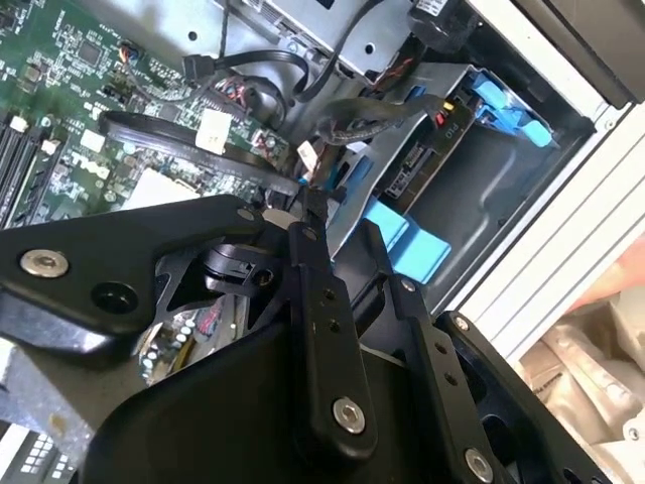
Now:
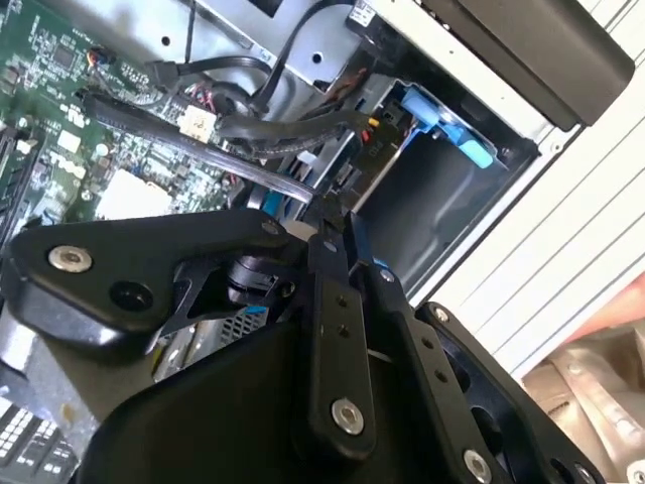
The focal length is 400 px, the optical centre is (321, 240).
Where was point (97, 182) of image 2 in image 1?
[121, 181]
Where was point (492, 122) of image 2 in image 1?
[554, 103]
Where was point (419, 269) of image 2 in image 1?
[475, 246]
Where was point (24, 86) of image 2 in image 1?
[46, 83]
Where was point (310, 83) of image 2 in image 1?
[362, 73]
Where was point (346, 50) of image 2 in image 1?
[395, 41]
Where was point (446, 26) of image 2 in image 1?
[525, 13]
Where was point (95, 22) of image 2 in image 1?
[121, 18]
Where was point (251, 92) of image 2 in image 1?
[281, 85]
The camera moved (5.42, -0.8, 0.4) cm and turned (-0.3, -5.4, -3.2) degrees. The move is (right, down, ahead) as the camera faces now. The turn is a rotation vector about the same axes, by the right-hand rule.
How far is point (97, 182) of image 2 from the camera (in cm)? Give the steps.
In image 1: (121, 181)
Lens distortion: small
With the camera's turn undone = (121, 181) rotated by (0.3, 5.4, 3.2) degrees = (169, 172)
Disparity in x = 169 - 97 = 72 px
Pixels from centre = 169 - 321 = -152 px
Depth = (focal length * move right - pixels from centre * move ahead) / disparity = (400 * 5.42 - (-152) * 0.4) / 72 = (2168 - (-60.8)) / 72 = 2228.8 / 72 = 31.0 cm
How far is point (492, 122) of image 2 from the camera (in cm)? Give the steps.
In image 1: (554, 103)
Lens distortion: small
With the camera's turn undone = (554, 103) rotated by (0.3, 5.4, 3.2) degrees = (616, 107)
Disparity in x = 616 - 492 = 124 px
Pixels from centre = 616 - 321 = 295 px
Depth = (focal length * move right - pixels from centre * move ahead) / disparity = (400 * 5.42 - 295 * 0.4) / 124 = (2168 - 118) / 124 = 2050 / 124 = 16.5 cm
